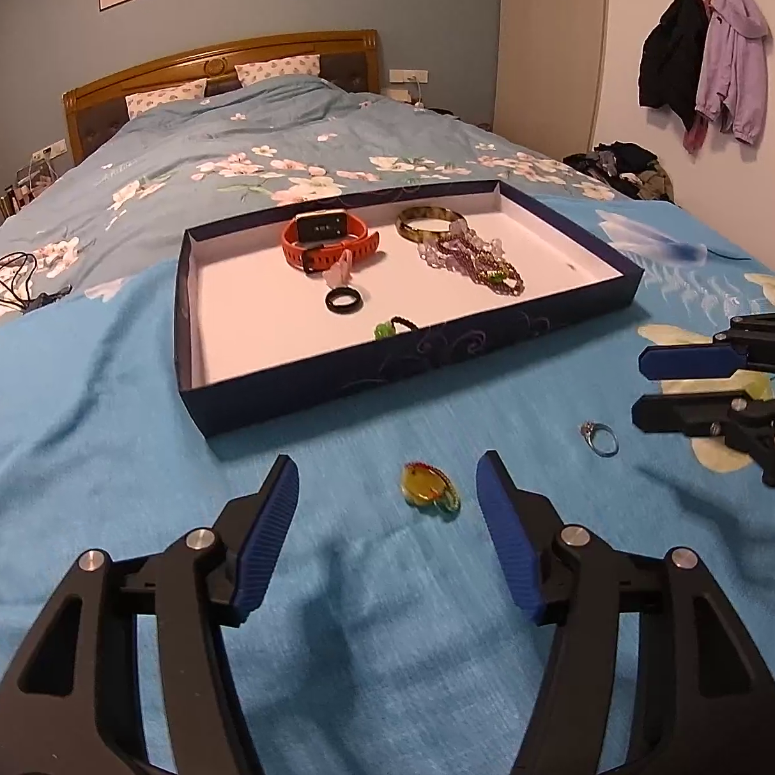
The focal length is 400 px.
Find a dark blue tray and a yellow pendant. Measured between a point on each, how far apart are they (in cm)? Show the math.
Dark blue tray: at (414, 358), depth: about 19.0 cm
Yellow pendant: at (429, 487), depth: about 14.6 cm
Offset in the image plane: about 5.0 cm
Depth offset = 19.0 - 14.6 = 4.4 cm
Distance = sqrt(offset in the image plane^2 + depth offset^2) = sqrt(5.0^2 + 4.4^2) = 6.7 cm
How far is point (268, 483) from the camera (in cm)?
10.1
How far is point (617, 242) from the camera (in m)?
0.33
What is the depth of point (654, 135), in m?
1.26
